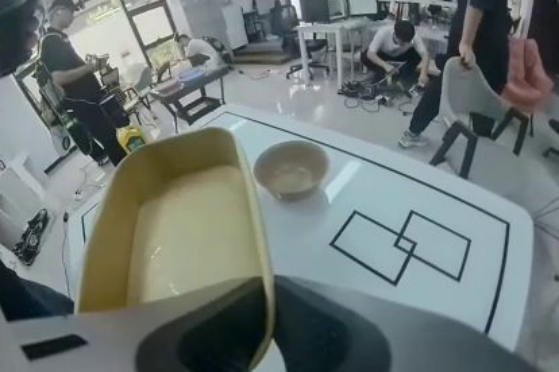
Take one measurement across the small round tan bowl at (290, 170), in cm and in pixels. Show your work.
Actual span ≈ 11.0 cm
Opposite edges: (269, 191), (315, 145)
Span in the image = √((315 − 269)² + (191 − 145)²) = 65 px
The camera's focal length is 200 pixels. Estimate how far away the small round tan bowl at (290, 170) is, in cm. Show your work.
Depth = focal length × actual span / span in the image = 200 × 11.0 / 65 = 33.8 cm
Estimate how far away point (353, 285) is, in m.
0.217
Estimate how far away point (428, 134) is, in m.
1.463
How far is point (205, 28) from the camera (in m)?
3.879
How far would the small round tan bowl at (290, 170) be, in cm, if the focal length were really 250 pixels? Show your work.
Depth = focal length × actual span / span in the image = 250 × 11.0 / 65 = 42.3 cm
